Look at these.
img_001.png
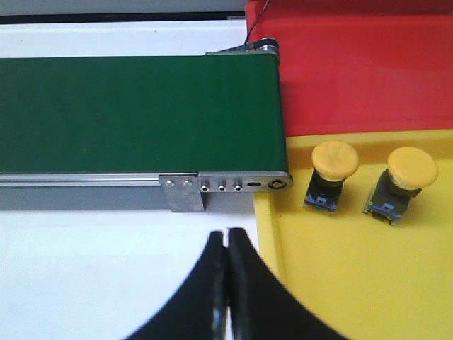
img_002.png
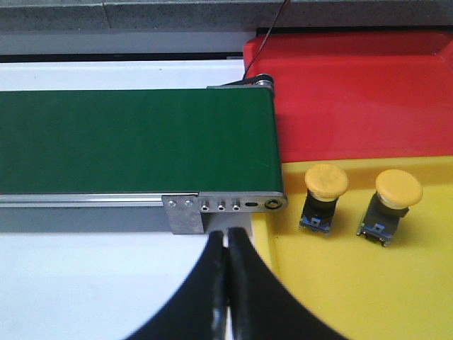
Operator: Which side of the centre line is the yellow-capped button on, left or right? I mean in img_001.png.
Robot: right
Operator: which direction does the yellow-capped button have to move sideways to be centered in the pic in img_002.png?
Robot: left
